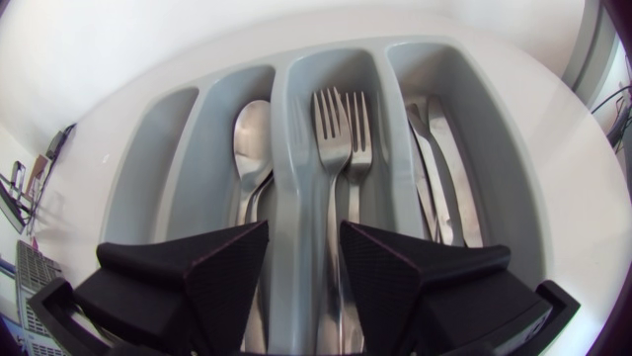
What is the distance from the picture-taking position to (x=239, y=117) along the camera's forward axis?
0.558 ft

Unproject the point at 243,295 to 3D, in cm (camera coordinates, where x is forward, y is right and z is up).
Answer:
(8.6, -2.8, -5.7)

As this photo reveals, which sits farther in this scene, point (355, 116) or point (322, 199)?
point (355, 116)

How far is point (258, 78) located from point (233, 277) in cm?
13.5

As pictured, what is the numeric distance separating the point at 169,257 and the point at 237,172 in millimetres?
118

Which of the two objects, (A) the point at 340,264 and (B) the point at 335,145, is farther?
(B) the point at 335,145

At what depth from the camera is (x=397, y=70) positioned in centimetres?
14.3

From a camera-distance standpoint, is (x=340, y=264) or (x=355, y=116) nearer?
(x=340, y=264)

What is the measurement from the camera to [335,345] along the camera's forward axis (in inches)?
3.67

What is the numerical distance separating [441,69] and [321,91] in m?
0.093

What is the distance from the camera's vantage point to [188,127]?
0.137 m

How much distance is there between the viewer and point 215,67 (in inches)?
11.58

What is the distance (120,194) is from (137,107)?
11.26 inches

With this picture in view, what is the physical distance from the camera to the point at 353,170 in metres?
0.144

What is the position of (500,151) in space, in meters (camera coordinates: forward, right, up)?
(0.088, 0.104, 0.008)

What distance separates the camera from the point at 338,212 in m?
0.134

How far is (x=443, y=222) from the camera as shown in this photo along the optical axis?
0.367ft

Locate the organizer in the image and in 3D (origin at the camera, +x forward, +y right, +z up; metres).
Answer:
(148, 169), at (0.175, -0.150, -0.003)
